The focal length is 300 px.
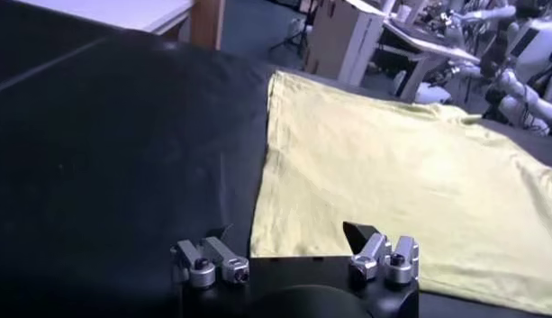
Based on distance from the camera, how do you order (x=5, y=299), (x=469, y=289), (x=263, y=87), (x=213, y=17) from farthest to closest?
(x=213, y=17) > (x=263, y=87) > (x=469, y=289) > (x=5, y=299)

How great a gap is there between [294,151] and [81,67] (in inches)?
14.34

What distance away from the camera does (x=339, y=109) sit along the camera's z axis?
0.57 m

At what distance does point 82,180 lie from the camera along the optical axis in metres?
0.29

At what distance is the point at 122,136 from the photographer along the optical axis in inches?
14.16

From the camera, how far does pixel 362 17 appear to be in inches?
47.23

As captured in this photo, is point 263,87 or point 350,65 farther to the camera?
point 350,65

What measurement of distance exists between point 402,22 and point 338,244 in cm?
193.0

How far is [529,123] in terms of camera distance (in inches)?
69.08

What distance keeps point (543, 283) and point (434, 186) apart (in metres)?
0.16

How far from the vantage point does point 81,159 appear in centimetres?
31.2

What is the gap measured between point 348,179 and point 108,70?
1.367ft

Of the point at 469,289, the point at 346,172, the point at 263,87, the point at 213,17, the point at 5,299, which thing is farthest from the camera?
the point at 213,17

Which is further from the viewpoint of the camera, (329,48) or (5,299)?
(329,48)

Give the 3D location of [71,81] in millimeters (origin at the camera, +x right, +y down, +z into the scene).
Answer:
(-295, -112, 427)

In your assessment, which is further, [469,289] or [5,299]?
[469,289]

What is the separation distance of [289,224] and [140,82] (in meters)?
0.34

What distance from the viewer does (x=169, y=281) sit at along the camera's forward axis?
23.5cm

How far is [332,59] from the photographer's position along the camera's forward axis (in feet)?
4.76

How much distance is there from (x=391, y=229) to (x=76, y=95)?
0.44 meters

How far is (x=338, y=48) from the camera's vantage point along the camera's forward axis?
1.40 metres

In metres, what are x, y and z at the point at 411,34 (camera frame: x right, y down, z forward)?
(0.710, -0.652, 1.538)

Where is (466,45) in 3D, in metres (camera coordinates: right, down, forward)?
(1.790, -1.061, 2.729)
